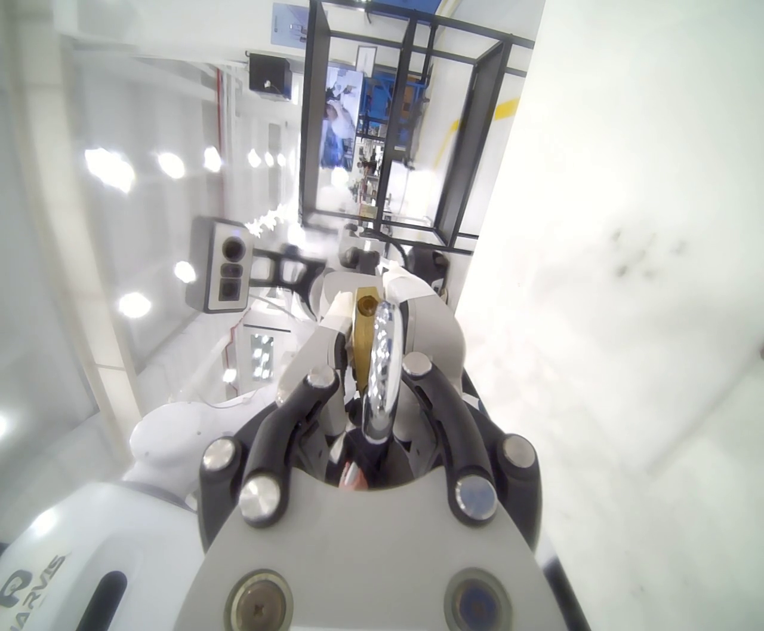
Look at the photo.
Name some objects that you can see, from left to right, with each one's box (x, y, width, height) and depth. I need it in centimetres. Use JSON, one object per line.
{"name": "black speaker box", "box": [248, 54, 44, 46], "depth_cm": 339.7}
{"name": "black metal frame", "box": [299, 0, 235, 255], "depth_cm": 103.5}

